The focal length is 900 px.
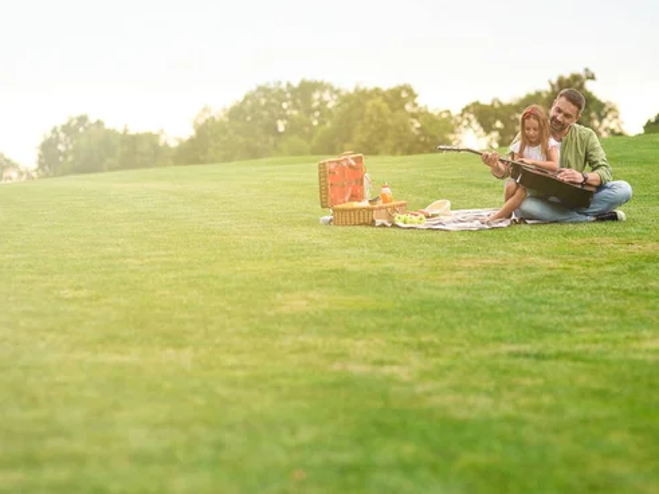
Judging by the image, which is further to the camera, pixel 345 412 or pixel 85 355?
pixel 85 355

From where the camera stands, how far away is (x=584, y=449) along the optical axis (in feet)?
9.08

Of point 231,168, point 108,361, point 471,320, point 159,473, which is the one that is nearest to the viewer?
point 159,473

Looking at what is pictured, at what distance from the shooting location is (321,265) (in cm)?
662

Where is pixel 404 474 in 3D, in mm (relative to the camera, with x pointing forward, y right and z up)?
(2565, 216, -653)

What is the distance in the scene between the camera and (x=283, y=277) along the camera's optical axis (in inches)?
238

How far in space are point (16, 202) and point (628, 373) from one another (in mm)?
14723

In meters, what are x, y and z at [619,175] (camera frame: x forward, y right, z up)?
(16.57, 5.40, 1.34)

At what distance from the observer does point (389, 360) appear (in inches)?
152

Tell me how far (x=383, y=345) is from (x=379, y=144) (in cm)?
4983

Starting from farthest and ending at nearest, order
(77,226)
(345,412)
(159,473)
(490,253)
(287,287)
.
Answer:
(77,226), (490,253), (287,287), (345,412), (159,473)

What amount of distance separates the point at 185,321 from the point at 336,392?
60.7 inches

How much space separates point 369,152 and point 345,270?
48.3m

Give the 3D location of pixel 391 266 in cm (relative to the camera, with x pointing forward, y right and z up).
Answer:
(648, 45, -14)

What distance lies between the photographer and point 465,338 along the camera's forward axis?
13.9 ft

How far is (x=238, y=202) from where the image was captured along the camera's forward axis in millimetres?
13916

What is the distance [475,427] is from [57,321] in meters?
2.67

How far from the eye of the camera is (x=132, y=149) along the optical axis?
80006mm

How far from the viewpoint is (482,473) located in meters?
2.57

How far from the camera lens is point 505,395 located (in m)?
3.34

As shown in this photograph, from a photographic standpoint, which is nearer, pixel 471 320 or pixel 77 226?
pixel 471 320

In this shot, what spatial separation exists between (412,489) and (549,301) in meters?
2.86

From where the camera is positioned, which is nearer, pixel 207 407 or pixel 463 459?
pixel 463 459
